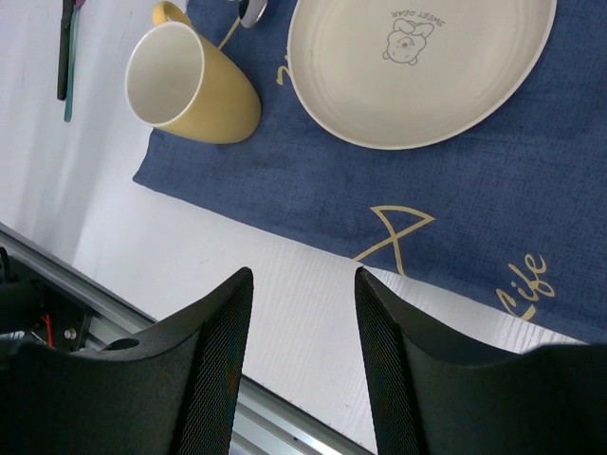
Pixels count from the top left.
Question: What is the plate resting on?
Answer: The plate is resting on a dark blue cloth spread over a white surface.

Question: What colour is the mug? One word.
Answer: Yellow

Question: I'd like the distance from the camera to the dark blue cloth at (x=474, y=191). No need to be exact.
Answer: Approx. 27 centimetres

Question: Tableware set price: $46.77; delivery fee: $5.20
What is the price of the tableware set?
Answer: The tableware set costs $46.77.

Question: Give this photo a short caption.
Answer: Gripper above a tabletop place setting

